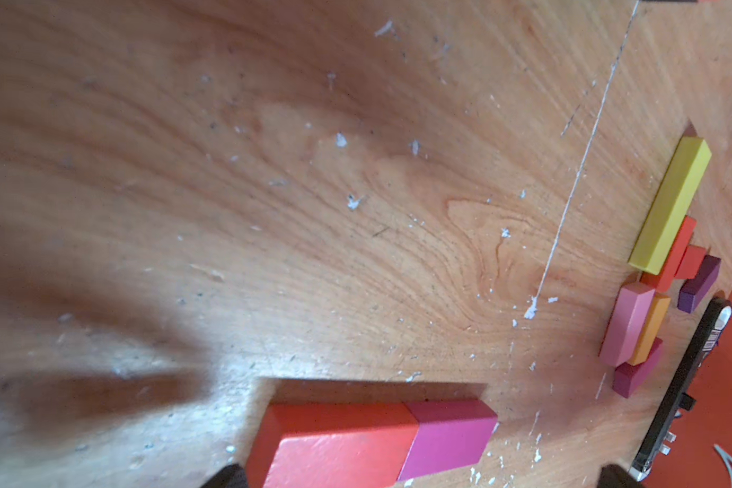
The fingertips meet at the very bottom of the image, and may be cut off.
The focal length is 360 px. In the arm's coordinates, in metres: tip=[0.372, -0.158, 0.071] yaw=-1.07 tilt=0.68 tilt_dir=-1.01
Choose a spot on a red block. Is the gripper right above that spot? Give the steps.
Red block: pixel (327, 451)
Spot straight below the gripper: (332, 378)
Gap right in the image ~ -0.011 m
Gap up in the image ~ -0.016 m
Image right, in the arm's axes = (cos(yaw), sin(yaw)) = (cos(-1.07), sin(-1.07)) = (0.480, -0.877)
Image up, in the arm's axes = (-sin(yaw), cos(yaw)) = (0.877, 0.480)
Move = gap right * image right + gap up * image up = -0.011 * (0.480, -0.877) + (-0.016) * (0.877, 0.480) = (-0.019, 0.002) m
Goal = tip + move = (0.372, -0.158) + (-0.019, 0.002) = (0.353, -0.156) m
Length of the move = sqrt((-0.019)**2 + 0.002**2) = 0.019 m
Lined up (within 0.02 m)? 0.019 < 0.02, so yes
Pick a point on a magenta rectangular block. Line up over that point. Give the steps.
Magenta rectangular block: pixel (455, 424)
Spot straight below the gripper: (332, 378)
Gap right in the image ~ 0.049 m
Gap up in the image ~ -0.040 m
Image right, in the arm's axes = (cos(yaw), sin(yaw)) = (cos(-1.07), sin(-1.07)) = (0.480, -0.877)
Image up, in the arm's axes = (-sin(yaw), cos(yaw)) = (0.877, 0.480)
Move = gap right * image right + gap up * image up = 0.049 * (0.480, -0.877) + (-0.040) * (0.877, 0.480) = (-0.012, -0.062) m
Goal = tip + move = (0.372, -0.158) + (-0.012, -0.062) = (0.360, -0.220) m
Length of the move = sqrt((-0.012)**2 + (-0.062)**2) = 0.063 m
Lined up to begin with (within 0.02 m)? 0.063 >= 0.02, so no
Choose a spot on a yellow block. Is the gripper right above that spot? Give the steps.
Yellow block: pixel (691, 156)
Spot straight below the gripper: (332, 378)
Gap right in the image ~ 0.262 m
Gap up in the image ~ 0.055 m
Image right, in the arm's axes = (cos(yaw), sin(yaw)) = (cos(-1.07), sin(-1.07)) = (0.480, -0.877)
Image up, in the arm's axes = (-sin(yaw), cos(yaw)) = (0.877, 0.480)
Move = gap right * image right + gap up * image up = 0.262 * (0.480, -0.877) + 0.055 * (0.877, 0.480) = (0.174, -0.203) m
Goal = tip + move = (0.372, -0.158) + (0.174, -0.203) = (0.546, -0.361) m
Length of the move = sqrt(0.174**2 + (-0.203)**2) = 0.267 m
Lined up (within 0.02 m)? 0.267 >= 0.02, so no
